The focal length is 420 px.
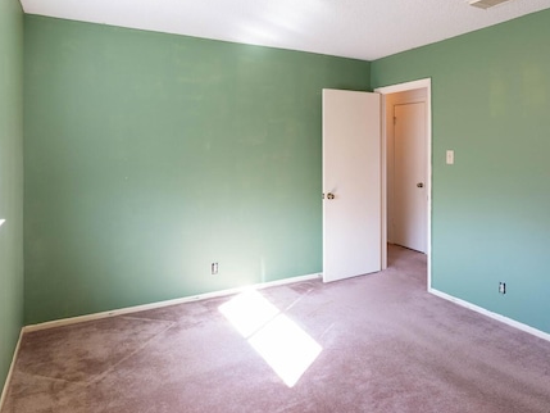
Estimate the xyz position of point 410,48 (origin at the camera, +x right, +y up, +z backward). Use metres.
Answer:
(1.41, 1.64, -4.12)

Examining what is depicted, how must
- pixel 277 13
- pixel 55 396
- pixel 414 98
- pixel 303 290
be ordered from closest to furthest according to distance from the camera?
pixel 55 396, pixel 277 13, pixel 303 290, pixel 414 98

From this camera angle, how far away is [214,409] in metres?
2.41

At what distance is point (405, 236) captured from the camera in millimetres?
6047

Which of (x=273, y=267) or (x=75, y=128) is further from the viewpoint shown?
(x=273, y=267)

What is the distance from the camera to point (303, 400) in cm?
242

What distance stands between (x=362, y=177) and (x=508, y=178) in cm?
168

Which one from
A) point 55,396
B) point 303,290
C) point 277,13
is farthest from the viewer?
point 303,290

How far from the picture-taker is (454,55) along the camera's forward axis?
3652mm

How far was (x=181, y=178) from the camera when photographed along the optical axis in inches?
155

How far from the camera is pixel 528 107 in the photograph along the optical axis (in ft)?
9.88

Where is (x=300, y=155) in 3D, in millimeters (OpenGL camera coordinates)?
(287, 550, -4486)

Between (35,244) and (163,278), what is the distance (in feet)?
3.37

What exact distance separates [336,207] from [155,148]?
6.32 feet

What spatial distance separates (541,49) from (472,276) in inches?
78.3

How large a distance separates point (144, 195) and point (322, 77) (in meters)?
2.23

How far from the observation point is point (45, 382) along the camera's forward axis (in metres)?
2.77

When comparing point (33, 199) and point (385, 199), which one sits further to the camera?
point (385, 199)

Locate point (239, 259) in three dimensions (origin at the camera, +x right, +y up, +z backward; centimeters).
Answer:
(-34, -52, -426)

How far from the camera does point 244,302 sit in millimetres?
4032

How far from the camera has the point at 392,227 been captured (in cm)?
629

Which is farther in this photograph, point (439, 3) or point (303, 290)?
point (303, 290)

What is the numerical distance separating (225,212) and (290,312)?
1.15 meters
